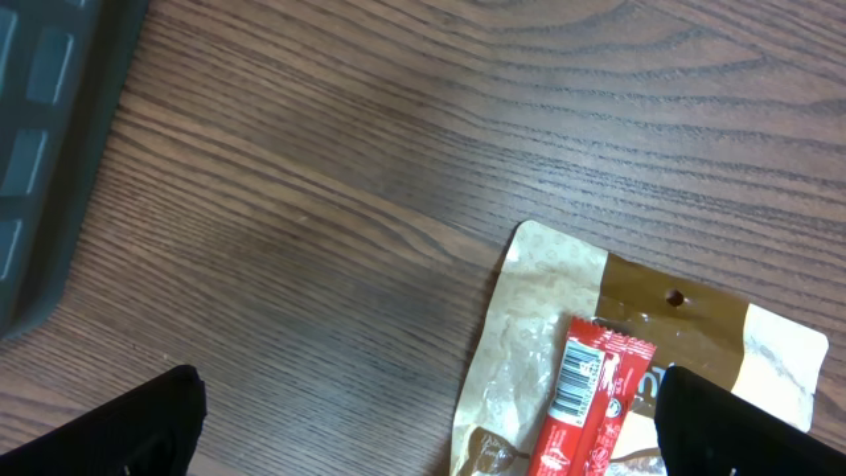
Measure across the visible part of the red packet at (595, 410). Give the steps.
Actual size: about 2.9 cm
Edges: (554, 397), (623, 420)
Size in pixels = sqrt((623 - 554)^2 + (420 - 397)^2) = 73 px
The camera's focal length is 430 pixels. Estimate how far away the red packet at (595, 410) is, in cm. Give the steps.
Distance from the camera = focal length * actual size / size in pixels = 430 * 2.9 / 73 = 17.1 cm
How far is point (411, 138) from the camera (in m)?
0.197
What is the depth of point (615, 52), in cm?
18.8
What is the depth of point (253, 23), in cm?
19.5
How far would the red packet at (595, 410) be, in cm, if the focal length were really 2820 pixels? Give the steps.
Distance from the camera = focal length * actual size / size in pixels = 2820 * 2.9 / 73 = 112.0 cm
